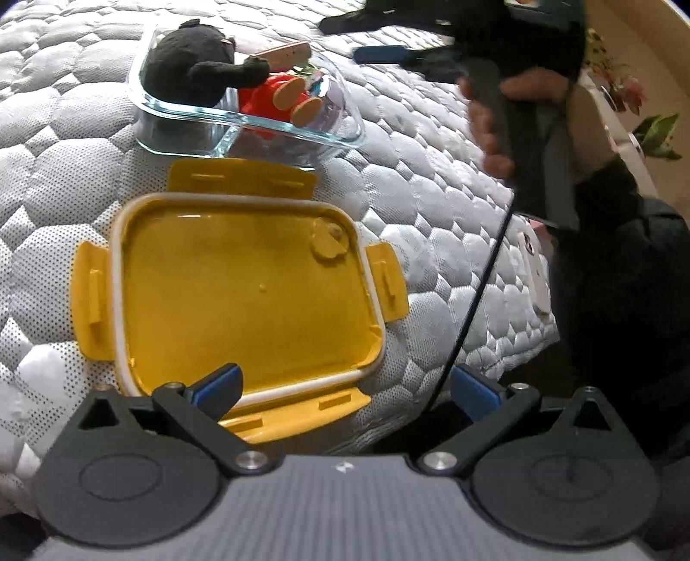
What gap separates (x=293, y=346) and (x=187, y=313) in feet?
0.223

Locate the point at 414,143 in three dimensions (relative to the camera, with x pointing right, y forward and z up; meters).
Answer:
(0.091, 0.382, 0.192)

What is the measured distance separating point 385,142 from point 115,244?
0.990 ft

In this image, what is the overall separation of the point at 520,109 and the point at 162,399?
214 mm

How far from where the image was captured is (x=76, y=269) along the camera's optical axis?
12.2 centimetres

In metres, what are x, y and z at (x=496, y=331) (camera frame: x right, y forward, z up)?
(0.180, 0.351, -0.048)

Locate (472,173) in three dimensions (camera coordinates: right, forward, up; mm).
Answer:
(203, 463, 189)

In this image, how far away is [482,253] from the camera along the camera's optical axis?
15.15 inches

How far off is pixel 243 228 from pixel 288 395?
0.108m

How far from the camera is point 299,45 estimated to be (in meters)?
0.202

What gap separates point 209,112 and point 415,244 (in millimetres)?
216

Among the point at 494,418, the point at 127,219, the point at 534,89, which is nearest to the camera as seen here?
the point at 494,418

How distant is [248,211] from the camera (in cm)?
20.6

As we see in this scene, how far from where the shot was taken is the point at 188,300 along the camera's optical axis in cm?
16.7

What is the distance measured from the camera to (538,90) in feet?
0.415

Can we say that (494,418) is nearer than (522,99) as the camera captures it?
Yes

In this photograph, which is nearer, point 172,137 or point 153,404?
point 153,404

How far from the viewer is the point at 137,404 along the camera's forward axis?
0.076m

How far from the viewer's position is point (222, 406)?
0.110 meters

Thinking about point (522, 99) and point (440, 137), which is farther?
point (440, 137)

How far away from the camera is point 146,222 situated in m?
0.163

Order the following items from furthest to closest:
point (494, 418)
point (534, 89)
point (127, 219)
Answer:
point (127, 219) > point (534, 89) > point (494, 418)

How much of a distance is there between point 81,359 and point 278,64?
248mm
